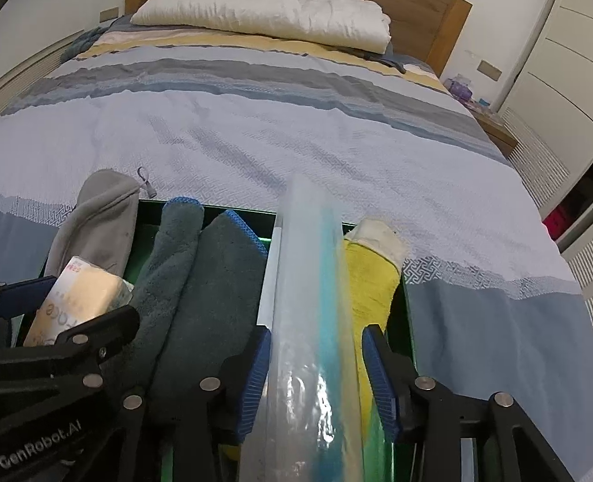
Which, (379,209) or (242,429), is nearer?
(242,429)

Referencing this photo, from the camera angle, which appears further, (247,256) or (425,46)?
(425,46)

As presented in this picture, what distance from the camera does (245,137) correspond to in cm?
33.1

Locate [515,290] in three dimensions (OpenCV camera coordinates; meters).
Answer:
(0.258, 0.054, 0.246)

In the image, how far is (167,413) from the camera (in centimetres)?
6.2

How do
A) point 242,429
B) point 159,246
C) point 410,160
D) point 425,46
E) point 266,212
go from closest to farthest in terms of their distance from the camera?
point 242,429, point 159,246, point 266,212, point 410,160, point 425,46

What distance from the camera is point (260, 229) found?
22.4 cm

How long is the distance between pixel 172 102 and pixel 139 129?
0.326 ft

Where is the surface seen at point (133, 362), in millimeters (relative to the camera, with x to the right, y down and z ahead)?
(-86, 60, 114)

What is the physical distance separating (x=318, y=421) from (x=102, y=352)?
3.65 inches

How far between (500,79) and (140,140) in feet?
5.908

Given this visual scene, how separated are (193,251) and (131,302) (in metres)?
0.052

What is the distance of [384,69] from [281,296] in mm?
931

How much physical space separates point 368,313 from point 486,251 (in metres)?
0.221

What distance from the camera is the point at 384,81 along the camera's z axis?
653 millimetres

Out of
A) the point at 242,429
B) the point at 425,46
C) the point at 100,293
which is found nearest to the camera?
the point at 242,429

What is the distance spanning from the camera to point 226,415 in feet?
0.217

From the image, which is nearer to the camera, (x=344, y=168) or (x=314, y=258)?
(x=314, y=258)

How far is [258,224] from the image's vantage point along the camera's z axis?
0.221 metres

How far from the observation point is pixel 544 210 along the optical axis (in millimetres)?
899

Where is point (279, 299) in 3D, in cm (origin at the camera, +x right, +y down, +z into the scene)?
(-0.8, 2.9, 13.4)

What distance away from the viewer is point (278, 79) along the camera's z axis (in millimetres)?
513

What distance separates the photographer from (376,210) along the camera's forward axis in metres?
0.280
